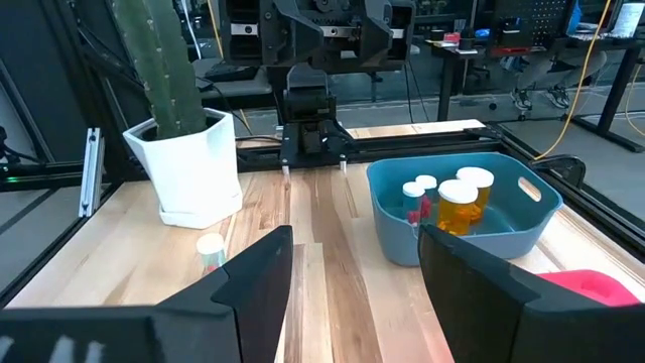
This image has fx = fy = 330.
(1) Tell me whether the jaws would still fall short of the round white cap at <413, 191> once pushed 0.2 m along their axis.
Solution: Yep
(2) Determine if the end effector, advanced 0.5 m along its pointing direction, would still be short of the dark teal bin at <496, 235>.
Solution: Nope
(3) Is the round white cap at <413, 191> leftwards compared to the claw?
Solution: Nope
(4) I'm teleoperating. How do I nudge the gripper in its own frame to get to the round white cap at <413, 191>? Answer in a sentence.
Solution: You'd move 0.095 m to the right, 0.101 m down and 0.289 m forward.
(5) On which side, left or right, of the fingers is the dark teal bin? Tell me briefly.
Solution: Right!
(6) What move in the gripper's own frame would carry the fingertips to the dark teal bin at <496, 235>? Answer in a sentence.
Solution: The hand-frame displacement from the fingertips to the dark teal bin at <496, 235> is 0.169 m to the right, 0.122 m down and 0.215 m forward.
